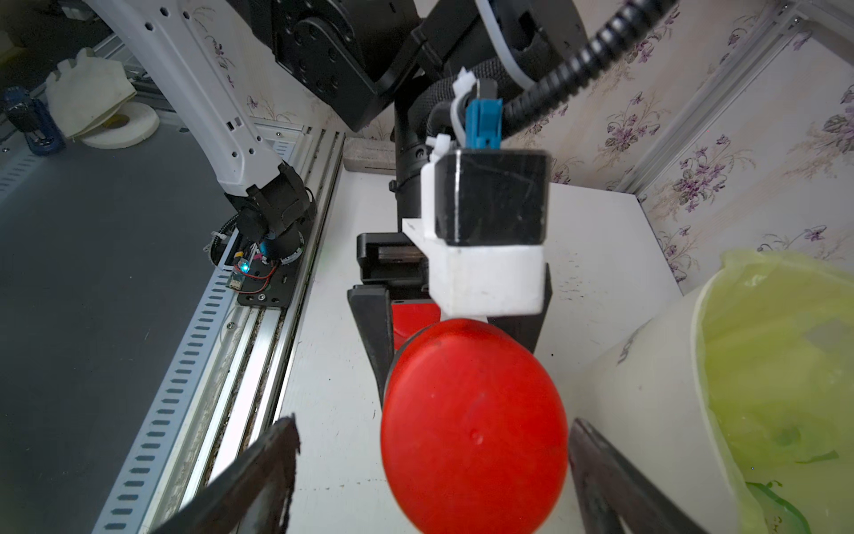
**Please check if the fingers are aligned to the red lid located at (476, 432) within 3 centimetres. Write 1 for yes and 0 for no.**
1

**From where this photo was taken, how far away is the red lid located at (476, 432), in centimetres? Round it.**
10

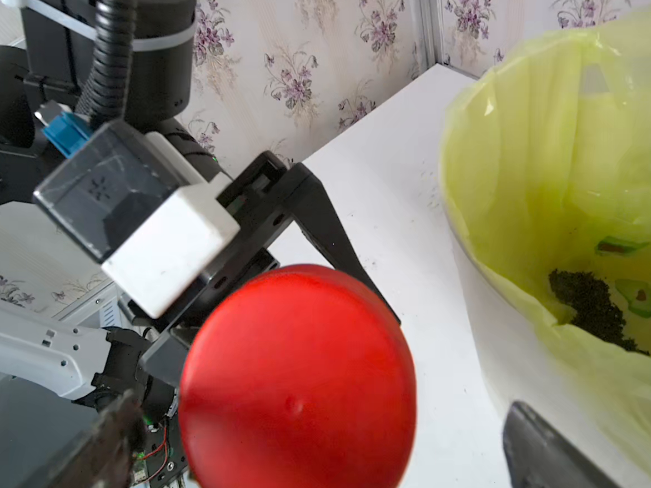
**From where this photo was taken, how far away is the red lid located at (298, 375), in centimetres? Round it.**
10

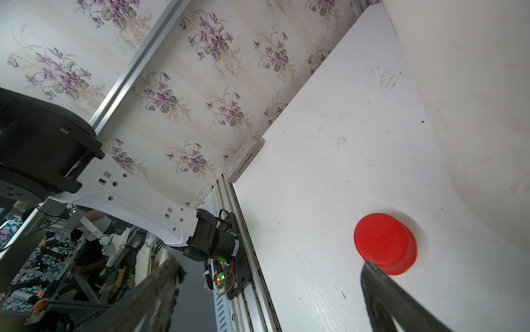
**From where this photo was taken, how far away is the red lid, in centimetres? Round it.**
24

